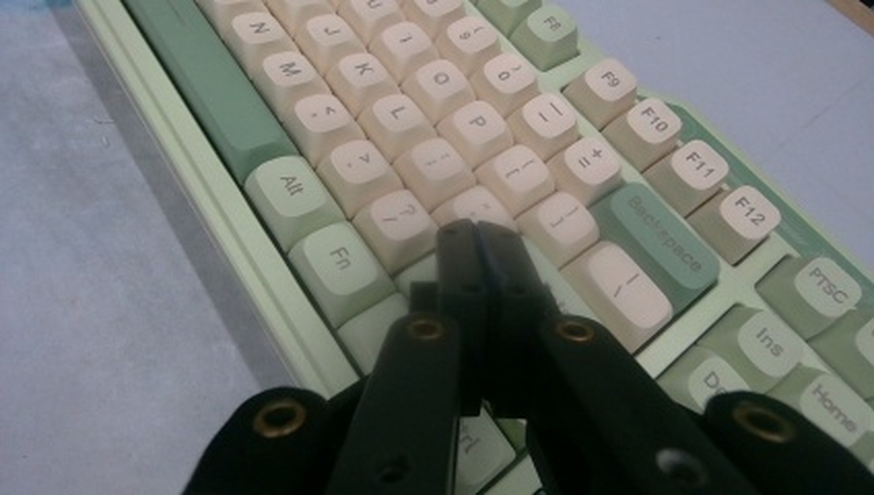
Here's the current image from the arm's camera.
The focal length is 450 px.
- distance camera to the keys at (454, 155): 12 cm
